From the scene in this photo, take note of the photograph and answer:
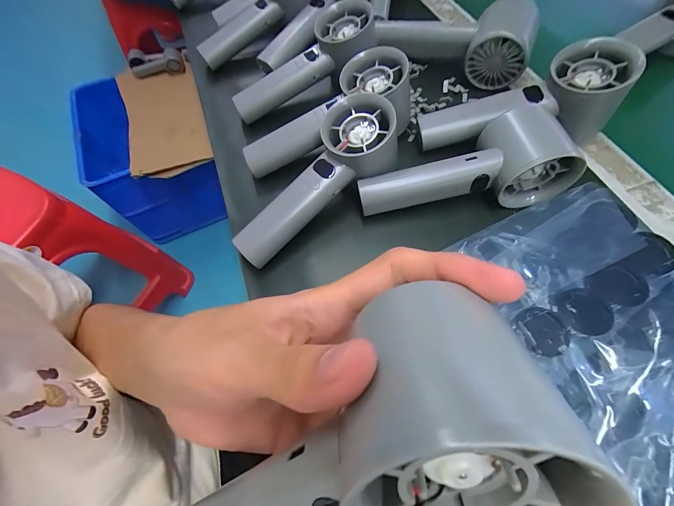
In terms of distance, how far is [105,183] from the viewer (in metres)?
0.838

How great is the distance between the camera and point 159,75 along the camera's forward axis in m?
0.987

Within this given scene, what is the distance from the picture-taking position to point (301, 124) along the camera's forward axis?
0.272m

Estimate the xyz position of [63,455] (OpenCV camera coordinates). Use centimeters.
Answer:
(-17.8, 13.1, 19.3)

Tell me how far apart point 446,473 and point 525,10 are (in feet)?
1.239

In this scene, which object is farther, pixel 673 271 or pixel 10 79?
pixel 10 79

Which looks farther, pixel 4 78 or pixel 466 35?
pixel 4 78

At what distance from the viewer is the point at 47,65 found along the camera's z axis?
107.2 cm

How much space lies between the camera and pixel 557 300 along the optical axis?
0.632ft

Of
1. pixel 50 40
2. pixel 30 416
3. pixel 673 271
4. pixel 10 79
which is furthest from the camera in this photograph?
pixel 10 79

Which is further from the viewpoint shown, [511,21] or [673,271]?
[511,21]

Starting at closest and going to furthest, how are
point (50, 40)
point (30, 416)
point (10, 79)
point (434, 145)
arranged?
point (30, 416) < point (434, 145) < point (50, 40) < point (10, 79)

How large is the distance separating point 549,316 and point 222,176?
29.3cm

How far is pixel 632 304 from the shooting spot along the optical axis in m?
0.188

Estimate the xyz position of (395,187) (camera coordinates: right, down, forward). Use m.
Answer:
(0.045, -0.051, 0.232)

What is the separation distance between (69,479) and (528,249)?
34.8 centimetres

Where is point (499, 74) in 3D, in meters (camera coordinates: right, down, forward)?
(0.161, -0.177, 0.293)

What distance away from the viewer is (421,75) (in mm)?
331

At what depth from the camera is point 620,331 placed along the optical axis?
184 mm

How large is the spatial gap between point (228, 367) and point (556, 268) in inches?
8.29

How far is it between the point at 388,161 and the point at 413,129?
7.7 centimetres

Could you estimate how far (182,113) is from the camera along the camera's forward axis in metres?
0.894

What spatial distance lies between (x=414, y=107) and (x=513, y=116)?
108 millimetres
